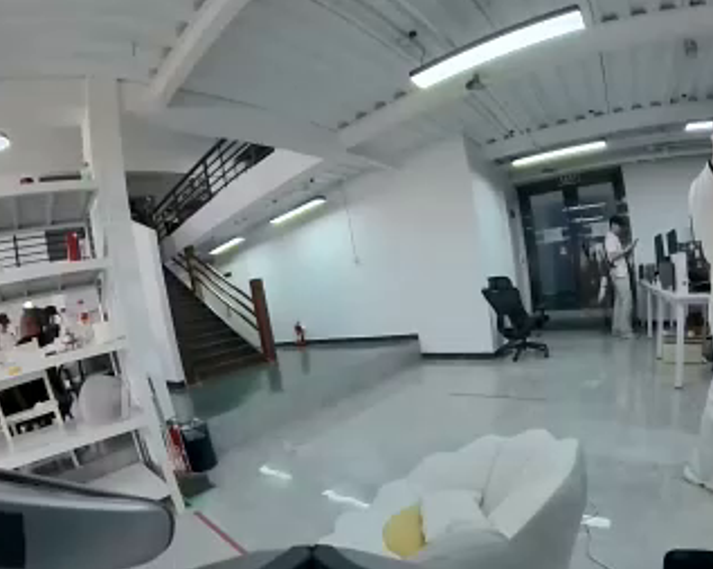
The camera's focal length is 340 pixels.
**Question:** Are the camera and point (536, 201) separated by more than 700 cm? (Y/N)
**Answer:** N.

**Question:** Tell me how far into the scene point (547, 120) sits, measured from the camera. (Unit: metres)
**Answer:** Somewhere near 4.01 m.

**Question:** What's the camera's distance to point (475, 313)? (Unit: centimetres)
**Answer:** About 419 cm from the camera.

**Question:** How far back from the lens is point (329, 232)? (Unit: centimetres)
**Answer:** About 556 cm.

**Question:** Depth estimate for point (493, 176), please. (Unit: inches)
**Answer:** Depth: 198 in.

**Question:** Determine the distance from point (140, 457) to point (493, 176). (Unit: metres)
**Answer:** approx 5.47 m

